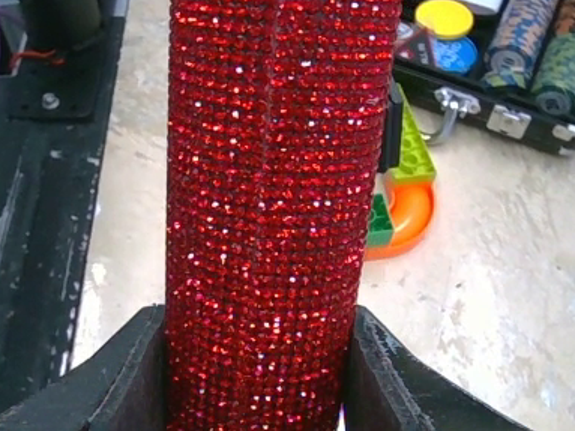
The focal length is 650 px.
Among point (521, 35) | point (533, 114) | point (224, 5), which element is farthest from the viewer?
point (521, 35)

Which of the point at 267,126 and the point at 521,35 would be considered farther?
the point at 521,35

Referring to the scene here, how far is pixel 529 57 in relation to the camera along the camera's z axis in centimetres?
53.6

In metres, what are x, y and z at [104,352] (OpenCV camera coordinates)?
(-0.031, 0.023, 0.109)

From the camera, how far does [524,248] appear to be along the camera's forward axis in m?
0.48

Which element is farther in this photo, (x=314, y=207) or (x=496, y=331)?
(x=496, y=331)

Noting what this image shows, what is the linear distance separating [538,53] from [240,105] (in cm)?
52.1

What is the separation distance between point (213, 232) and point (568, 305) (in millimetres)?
413

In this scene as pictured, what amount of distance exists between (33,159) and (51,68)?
95mm

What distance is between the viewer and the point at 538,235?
0.49 metres

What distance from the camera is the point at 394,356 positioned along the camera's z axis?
108 mm

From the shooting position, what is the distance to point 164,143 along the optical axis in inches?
20.69

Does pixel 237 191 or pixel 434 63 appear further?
pixel 434 63

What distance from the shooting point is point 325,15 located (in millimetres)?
94

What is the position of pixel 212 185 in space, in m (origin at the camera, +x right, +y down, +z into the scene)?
(-0.012, -0.005, 0.104)

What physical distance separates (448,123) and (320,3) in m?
0.45

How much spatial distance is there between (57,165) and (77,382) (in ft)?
1.45

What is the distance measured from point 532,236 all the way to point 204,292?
16.79 inches

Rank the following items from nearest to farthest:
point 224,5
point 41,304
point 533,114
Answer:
point 224,5
point 41,304
point 533,114

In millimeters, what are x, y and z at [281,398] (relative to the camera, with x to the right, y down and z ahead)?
(-1, 26, 90)

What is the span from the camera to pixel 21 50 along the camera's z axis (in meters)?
0.56

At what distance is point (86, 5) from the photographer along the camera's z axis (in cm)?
53.7

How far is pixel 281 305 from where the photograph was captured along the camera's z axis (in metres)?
0.11
